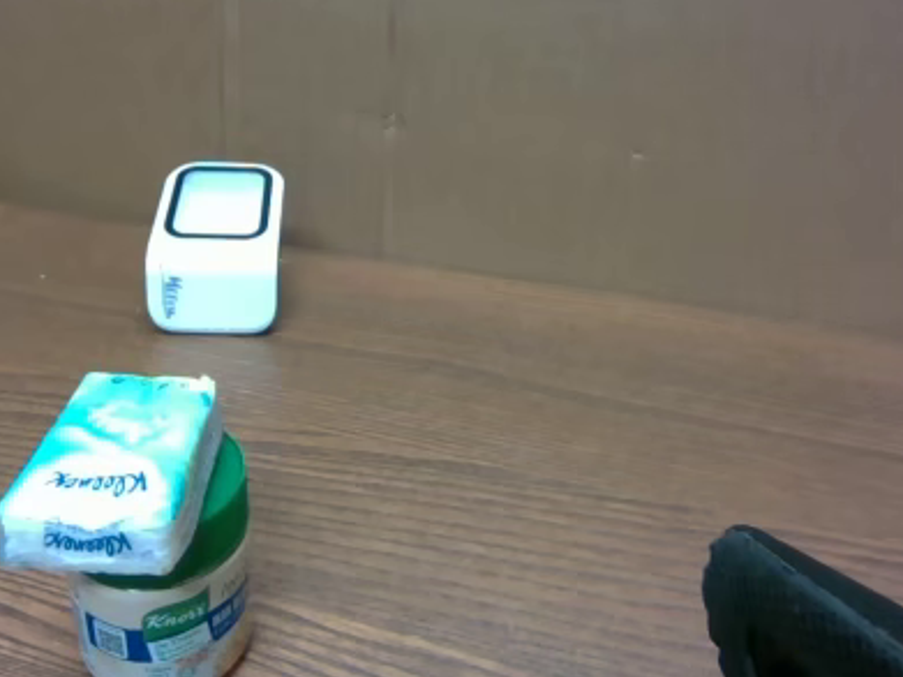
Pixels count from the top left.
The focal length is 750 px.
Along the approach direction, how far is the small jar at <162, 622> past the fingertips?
108 mm

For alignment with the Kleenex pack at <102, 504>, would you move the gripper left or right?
left

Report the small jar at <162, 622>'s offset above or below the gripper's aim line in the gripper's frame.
down by 135 mm

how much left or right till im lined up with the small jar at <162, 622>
left by 63 mm

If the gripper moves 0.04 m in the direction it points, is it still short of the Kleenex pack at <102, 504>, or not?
yes

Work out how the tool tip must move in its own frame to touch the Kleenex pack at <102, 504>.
left by 70 mm, down by 73 mm, forward by 94 mm

